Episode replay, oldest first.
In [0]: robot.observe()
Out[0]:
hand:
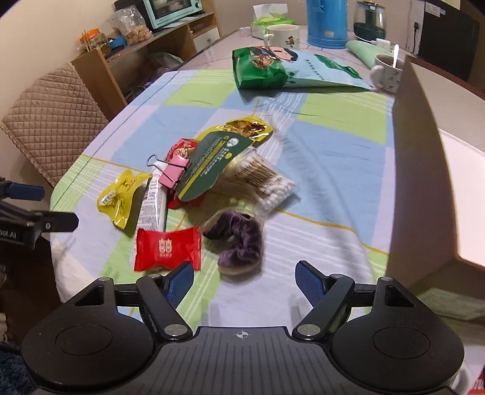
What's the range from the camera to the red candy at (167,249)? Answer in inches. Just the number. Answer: 8.8
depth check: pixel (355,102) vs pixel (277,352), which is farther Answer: pixel (355,102)
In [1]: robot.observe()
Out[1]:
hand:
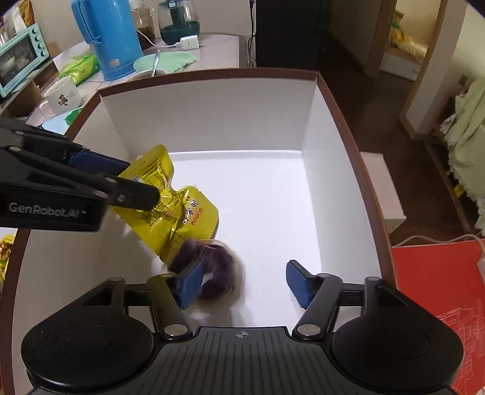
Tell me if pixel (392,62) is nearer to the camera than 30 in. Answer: No
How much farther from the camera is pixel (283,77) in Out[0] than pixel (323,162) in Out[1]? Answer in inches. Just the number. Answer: 5.9
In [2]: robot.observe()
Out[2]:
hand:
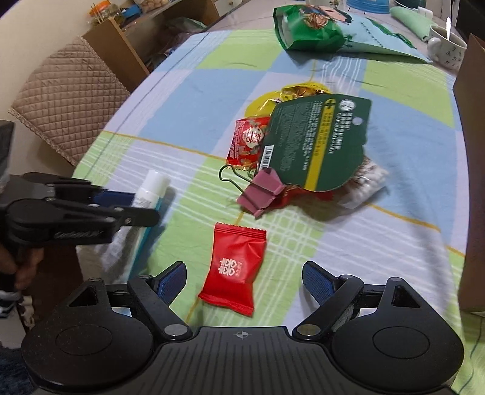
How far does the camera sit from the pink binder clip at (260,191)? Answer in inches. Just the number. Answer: 7.7
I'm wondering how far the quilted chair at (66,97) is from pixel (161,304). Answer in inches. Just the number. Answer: 39.2
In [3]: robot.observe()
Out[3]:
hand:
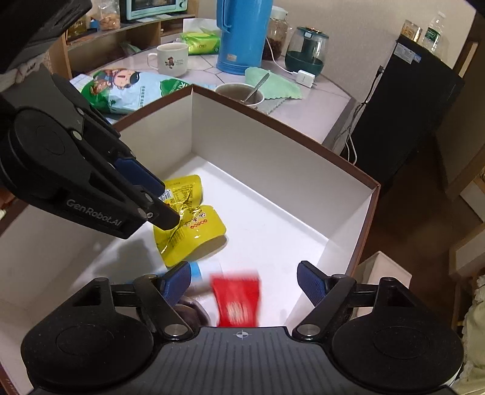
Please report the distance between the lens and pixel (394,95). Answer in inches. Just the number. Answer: 23.9
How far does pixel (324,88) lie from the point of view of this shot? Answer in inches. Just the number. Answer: 23.3
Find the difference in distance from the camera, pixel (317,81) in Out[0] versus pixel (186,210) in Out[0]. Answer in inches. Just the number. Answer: 3.1
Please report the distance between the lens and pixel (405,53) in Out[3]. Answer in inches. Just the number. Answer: 18.6
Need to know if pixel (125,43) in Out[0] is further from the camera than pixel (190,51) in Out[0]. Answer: No
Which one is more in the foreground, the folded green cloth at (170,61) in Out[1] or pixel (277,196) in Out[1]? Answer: pixel (277,196) in Out[1]
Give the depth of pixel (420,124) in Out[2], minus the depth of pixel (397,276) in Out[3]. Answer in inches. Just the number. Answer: -21.1
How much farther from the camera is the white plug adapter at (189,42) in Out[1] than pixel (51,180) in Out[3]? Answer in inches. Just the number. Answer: 17.0
